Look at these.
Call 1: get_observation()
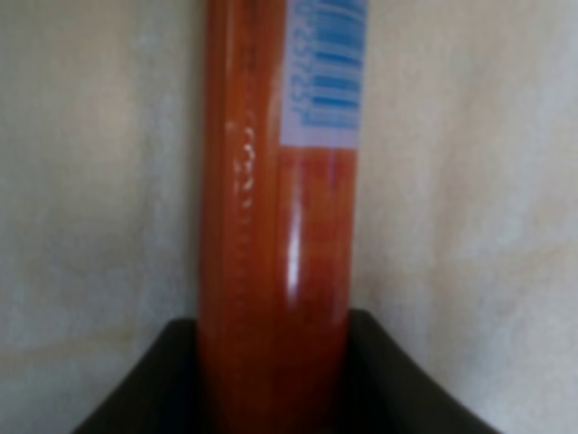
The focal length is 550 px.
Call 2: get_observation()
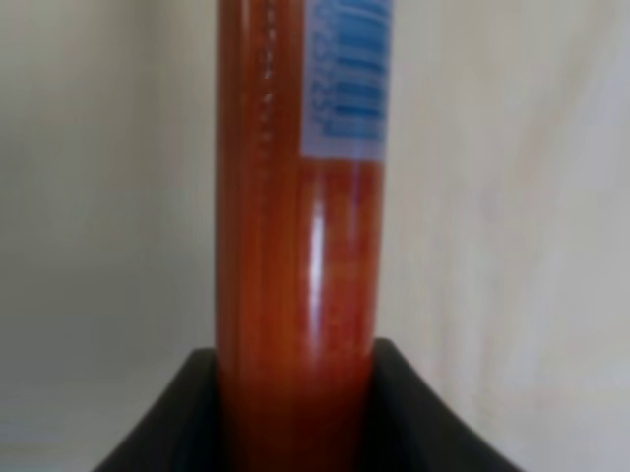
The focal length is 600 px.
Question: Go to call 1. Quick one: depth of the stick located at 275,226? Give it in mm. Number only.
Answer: 93

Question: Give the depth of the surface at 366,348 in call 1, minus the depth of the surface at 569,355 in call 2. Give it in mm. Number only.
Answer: -96

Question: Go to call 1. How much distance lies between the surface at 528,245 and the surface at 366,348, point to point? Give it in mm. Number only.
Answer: 49

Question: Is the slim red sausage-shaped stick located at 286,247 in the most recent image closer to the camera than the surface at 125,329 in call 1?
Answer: yes

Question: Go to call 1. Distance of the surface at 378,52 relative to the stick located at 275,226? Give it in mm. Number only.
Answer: 45

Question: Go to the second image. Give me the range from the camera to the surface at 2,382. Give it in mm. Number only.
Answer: 188

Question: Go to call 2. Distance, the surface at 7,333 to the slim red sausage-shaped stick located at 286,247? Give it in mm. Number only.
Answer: 138

